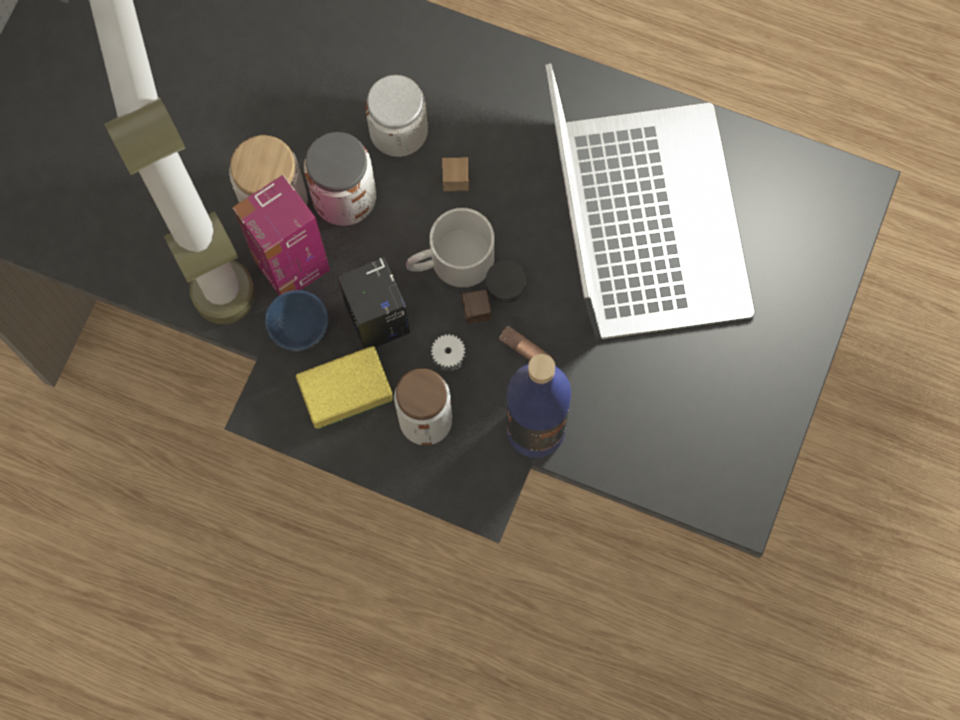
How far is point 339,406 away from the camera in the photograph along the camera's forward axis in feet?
7.266

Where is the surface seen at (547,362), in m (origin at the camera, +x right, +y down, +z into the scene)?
(0.076, 0.003, 1.954)

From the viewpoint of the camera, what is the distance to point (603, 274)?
2.289m

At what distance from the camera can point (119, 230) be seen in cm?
232.6

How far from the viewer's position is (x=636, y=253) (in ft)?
7.537

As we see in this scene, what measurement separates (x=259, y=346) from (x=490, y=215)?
14.03 inches

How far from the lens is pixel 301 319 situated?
228.2cm

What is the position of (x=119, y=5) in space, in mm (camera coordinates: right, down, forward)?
(-419, -412, 2005)

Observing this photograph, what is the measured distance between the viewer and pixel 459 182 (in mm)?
2308

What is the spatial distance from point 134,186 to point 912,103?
1.618 metres

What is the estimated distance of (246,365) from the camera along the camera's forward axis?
10.346 feet

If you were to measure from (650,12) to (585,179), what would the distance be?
111.8cm

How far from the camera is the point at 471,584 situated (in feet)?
9.973

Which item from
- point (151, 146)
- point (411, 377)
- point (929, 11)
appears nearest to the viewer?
point (151, 146)

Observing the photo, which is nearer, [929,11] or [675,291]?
[675,291]

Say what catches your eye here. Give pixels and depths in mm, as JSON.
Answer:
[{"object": "battery", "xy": [520, 343], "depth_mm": 2253}, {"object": "bottle", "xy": [538, 407], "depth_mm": 2029}]

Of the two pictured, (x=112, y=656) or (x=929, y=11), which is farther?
(x=929, y=11)

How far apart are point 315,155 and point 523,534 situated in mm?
1066
